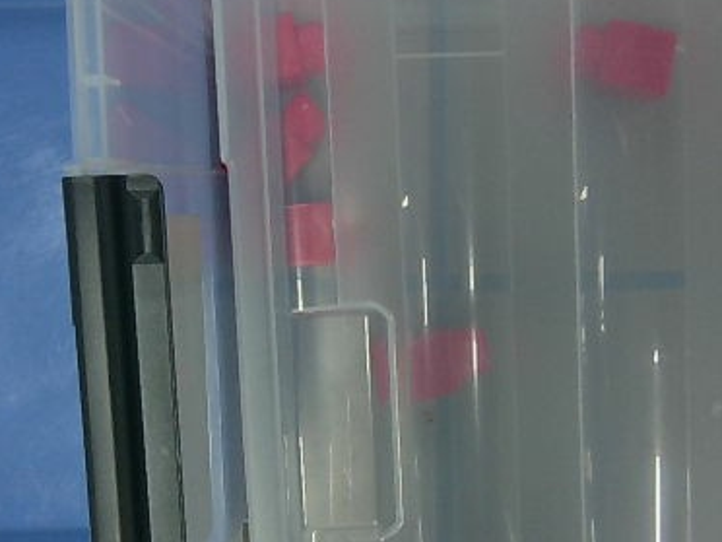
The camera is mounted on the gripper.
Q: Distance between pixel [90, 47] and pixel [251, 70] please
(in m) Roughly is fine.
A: About 0.06 metres
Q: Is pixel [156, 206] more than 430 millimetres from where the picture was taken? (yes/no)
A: No
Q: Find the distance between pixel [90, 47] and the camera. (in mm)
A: About 310 millimetres
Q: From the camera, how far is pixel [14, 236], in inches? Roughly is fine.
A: About 19 inches
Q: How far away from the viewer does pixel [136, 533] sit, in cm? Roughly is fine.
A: About 31 centimetres
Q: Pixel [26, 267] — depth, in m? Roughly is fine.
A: About 0.48 metres
